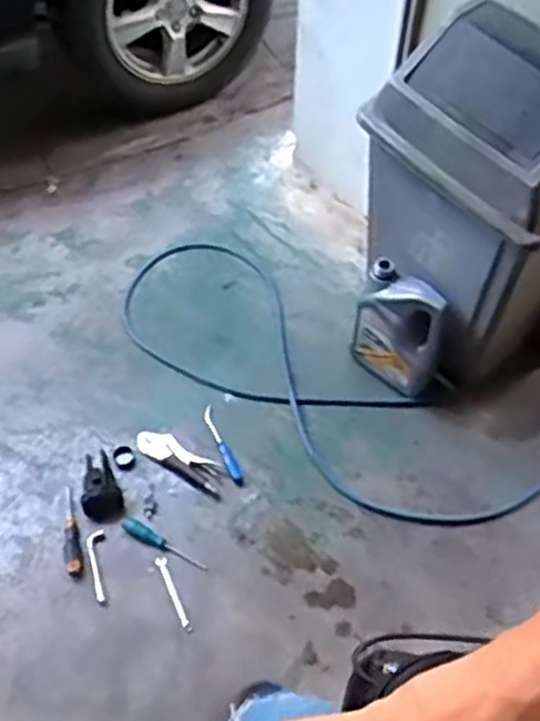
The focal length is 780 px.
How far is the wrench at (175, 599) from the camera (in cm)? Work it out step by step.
Edges: (159, 556), (186, 631)
True span across the view ≈ 15.9 cm
Apparent span = sqrt((186 - 159)^2 + (631 - 556)^2) = 80 px
Depth = focal length * true span / apparent span = 780 * 15.9 / 80 = 155.0 cm
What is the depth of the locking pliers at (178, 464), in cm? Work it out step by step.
Edges: (136, 444), (219, 494)
True span across the view ≈ 21.1 cm
Apparent span = sqrt((219 - 136)^2 + (494 - 444)^2) = 97 px
Depth = focal length * true span / apparent span = 780 * 21.1 / 97 = 169.7 cm
